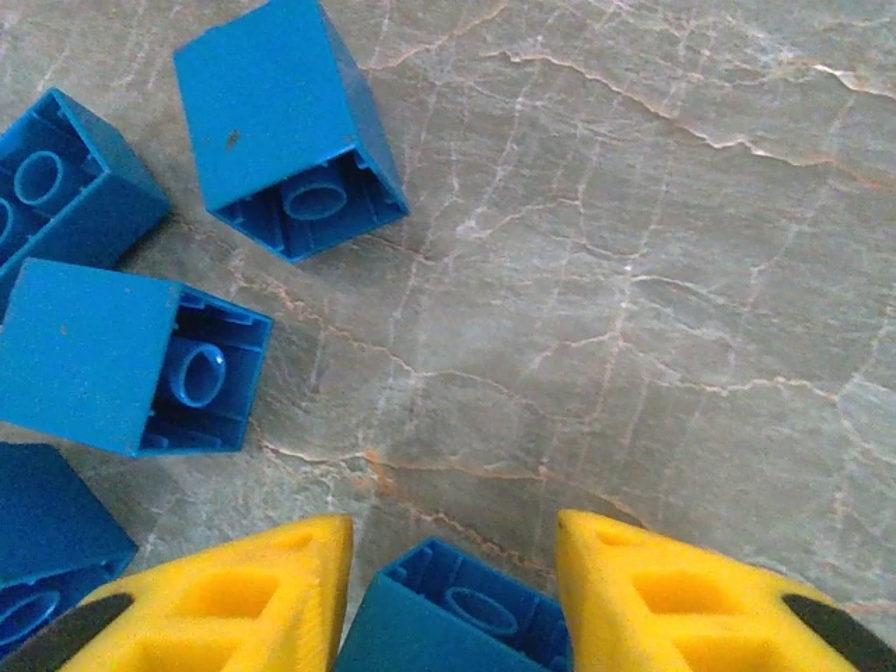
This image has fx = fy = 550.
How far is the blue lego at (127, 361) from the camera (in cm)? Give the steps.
True size ~ 3.1 cm
Edge pixels: (106, 448), (148, 278)
Size in pixels = sqrt((148 - 106)**2 + (448 - 278)**2) = 175 px
Depth = focal length * true size / size in pixels = 550 * 3.1 / 175 = 9.7 cm
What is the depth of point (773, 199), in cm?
10.8
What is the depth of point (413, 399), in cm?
11.7
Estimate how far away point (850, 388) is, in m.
0.10
